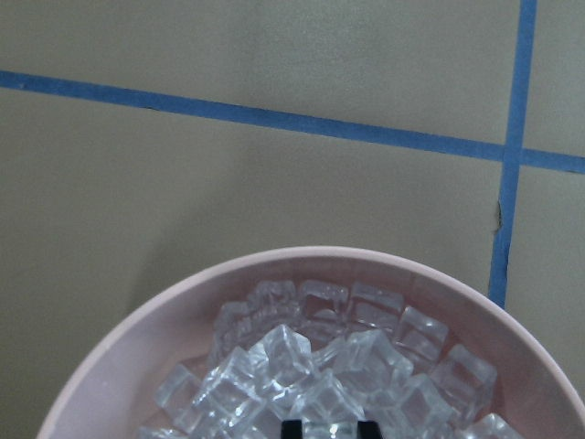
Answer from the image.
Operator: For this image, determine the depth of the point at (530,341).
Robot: roughly 14.5 centimeters
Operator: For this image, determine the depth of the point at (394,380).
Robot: roughly 17.9 centimeters
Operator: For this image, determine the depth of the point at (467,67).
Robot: roughly 25.1 centimeters
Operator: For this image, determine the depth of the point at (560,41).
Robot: roughly 25.3 centimeters
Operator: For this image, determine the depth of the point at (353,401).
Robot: roughly 17.6 centimeters
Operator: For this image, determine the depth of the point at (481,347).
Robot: roughly 17.5 centimeters
